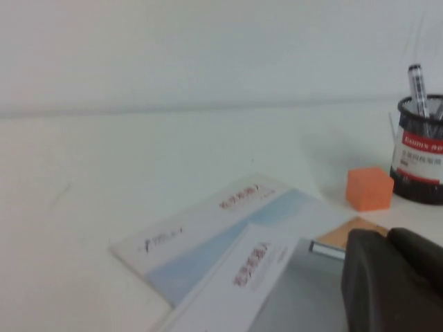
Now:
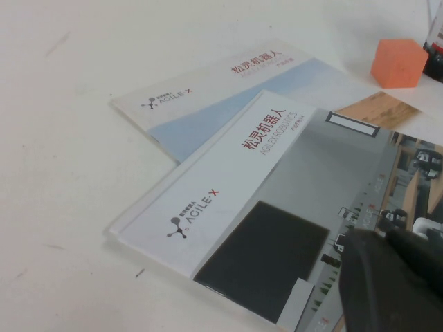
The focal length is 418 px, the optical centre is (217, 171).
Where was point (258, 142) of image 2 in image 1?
[247, 278]
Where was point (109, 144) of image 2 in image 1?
[107, 292]
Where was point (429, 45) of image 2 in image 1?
[394, 169]
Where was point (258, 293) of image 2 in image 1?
out of view
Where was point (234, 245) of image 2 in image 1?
out of view
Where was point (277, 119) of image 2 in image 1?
[264, 252]
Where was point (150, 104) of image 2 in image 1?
[146, 246]
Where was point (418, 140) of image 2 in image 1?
hidden
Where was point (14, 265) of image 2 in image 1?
out of view
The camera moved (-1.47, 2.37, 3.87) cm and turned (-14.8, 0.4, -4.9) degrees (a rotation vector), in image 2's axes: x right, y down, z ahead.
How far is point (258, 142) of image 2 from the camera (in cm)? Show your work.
In image 1: (247, 278)
Lens distortion: small
Corrected for the turn = (247, 278) rotated by (14.8, -0.4, 4.9) degrees = (239, 170)
Disparity in y = 170 - 142 = 28 px
Pixels from centre = 170 - 171 = -1 px
Depth = (focal length * move down - pixels from centre * move ahead) / disparity = (418 * 2.37 - (-1) * 3.87) / 28 = (990.66 - (-3.87)) / 28 = 994.53 / 28 = 35.5 cm
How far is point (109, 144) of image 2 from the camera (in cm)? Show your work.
In image 1: (107, 292)
Lens distortion: small
Corrected for the turn = (107, 292) rotated by (14.8, -0.4, 4.9) degrees = (103, 172)
Disparity in y = 172 - 144 = 28 px
Pixels from centre = 172 - 171 = 1 px
Depth = (focal length * move down - pixels from centre * move ahead) / disparity = (418 * 2.37 - 1 * 3.87) / 28 = (990.66 - 3.87) / 28 = 986.79 / 28 = 35.2 cm
